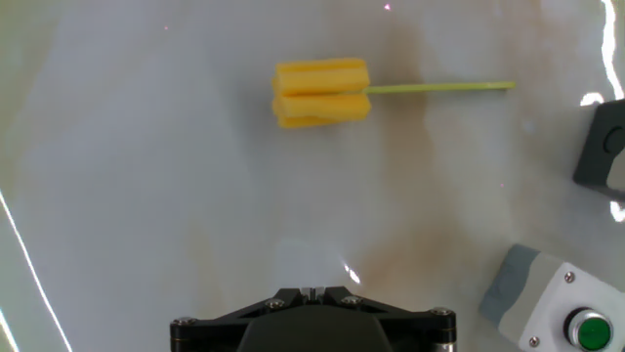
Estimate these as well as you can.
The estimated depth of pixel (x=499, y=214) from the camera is 38 centimetres.
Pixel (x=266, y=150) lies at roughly 37 centimetres from the camera.
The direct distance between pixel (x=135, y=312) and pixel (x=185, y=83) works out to 19 centimetres.
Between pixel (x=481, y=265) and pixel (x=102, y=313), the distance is 33 centimetres.
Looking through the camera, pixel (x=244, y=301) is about 38 centimetres away.
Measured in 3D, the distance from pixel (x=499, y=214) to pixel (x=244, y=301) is 23 centimetres.
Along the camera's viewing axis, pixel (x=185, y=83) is 36 centimetres out.
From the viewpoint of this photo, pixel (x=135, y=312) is 37 centimetres away.
